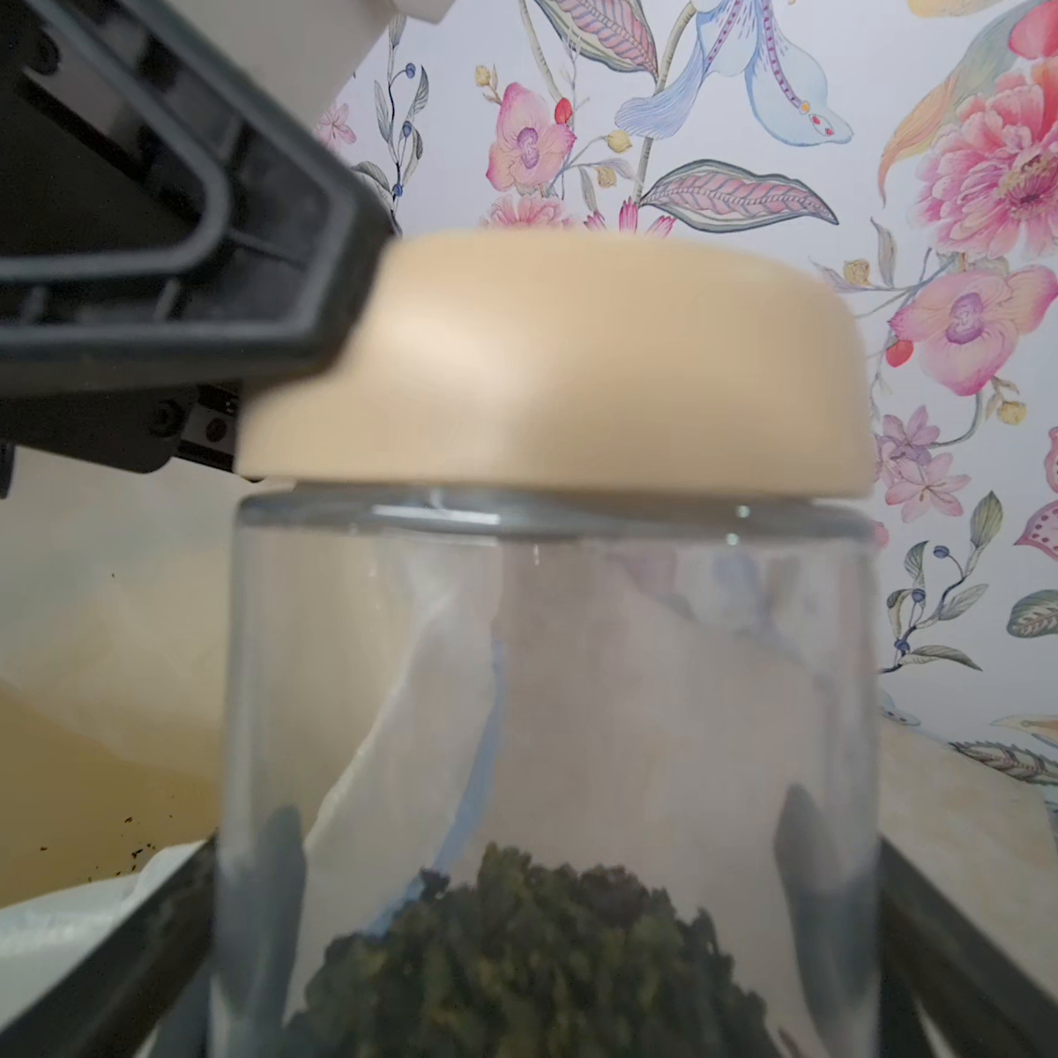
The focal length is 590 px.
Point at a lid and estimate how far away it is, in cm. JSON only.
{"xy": [564, 365], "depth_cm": 5.3}
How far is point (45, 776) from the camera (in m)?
0.344
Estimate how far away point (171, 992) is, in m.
0.062
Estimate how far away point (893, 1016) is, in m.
0.065
